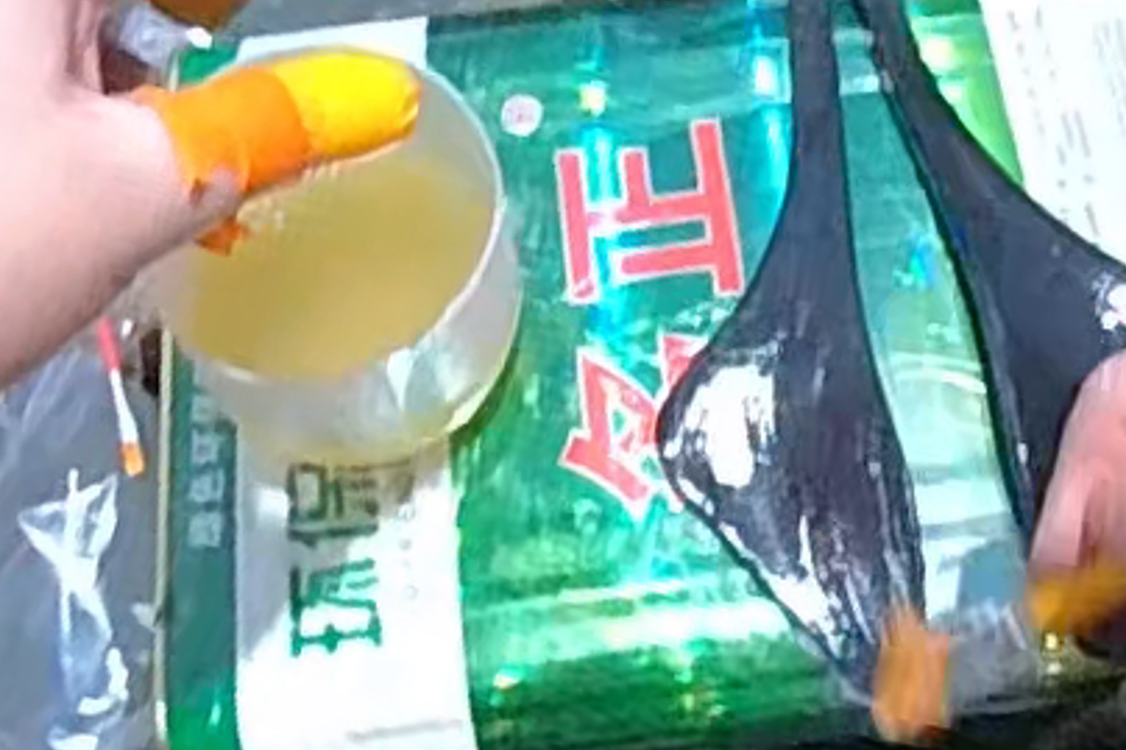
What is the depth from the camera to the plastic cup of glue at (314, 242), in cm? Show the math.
Edge pixels: (218, 411), (493, 146)
Actual size parallel to the image plane: about 10.9 cm
Size in the image = sqrt((493 - 218)^2 + (411 - 146)^2) = 382 px
Focal length: about 1600 px
Depth = focal length * actual size / size in the image = 1600 * 10.9 / 382 = 45.7 cm
